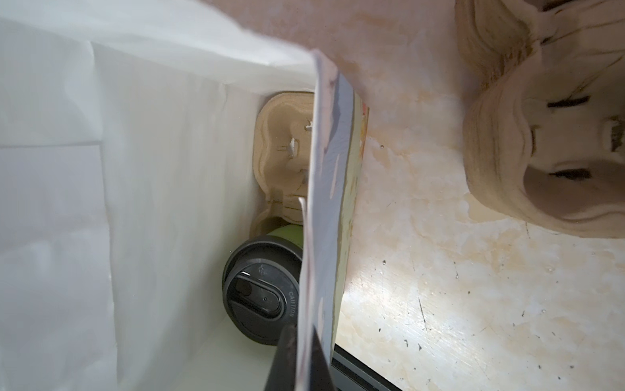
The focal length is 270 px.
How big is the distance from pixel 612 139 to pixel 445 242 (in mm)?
151

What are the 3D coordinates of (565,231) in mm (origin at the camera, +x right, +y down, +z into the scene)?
(149, 20, 166)

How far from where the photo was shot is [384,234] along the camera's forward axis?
0.317 m

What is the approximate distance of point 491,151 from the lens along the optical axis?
182mm

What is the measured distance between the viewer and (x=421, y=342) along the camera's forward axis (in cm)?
31.6

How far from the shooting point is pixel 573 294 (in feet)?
0.898

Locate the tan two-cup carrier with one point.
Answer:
(283, 141)

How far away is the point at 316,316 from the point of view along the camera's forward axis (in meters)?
0.092

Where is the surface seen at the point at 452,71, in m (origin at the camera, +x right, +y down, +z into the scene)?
(0.146, -0.121, 0.283)

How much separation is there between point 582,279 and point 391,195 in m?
0.188

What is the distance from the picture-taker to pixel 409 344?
0.320 metres

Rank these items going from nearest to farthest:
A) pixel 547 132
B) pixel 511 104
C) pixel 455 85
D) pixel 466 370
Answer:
pixel 511 104 < pixel 547 132 < pixel 455 85 < pixel 466 370

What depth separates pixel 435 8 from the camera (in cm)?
28.2

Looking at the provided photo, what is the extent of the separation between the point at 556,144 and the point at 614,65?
0.050 metres

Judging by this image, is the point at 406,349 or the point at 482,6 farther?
the point at 406,349

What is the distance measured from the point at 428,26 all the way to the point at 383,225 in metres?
0.206

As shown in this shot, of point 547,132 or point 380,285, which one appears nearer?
point 547,132

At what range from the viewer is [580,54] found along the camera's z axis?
0.156m
